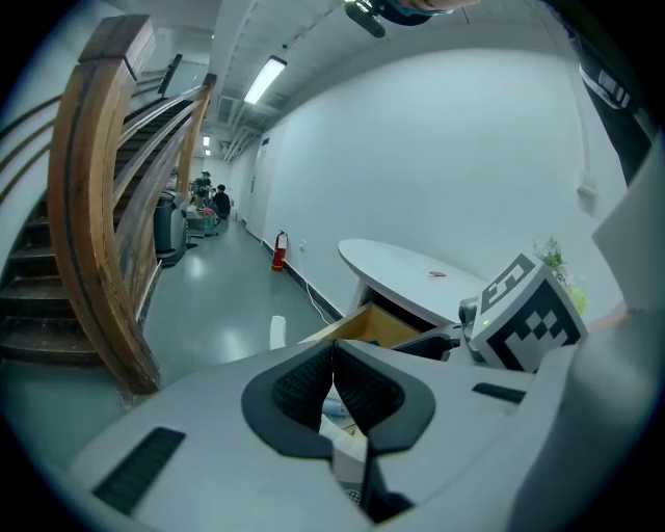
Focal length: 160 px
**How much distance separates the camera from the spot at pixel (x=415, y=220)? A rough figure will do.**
~31 in

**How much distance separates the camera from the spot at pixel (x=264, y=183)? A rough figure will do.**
~99 in

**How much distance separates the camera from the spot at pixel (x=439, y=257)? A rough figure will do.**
~28 in

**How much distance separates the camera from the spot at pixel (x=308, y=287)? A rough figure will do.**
~62 in

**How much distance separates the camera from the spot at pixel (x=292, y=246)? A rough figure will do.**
~71 in

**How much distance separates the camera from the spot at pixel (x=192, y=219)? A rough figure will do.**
~79 in

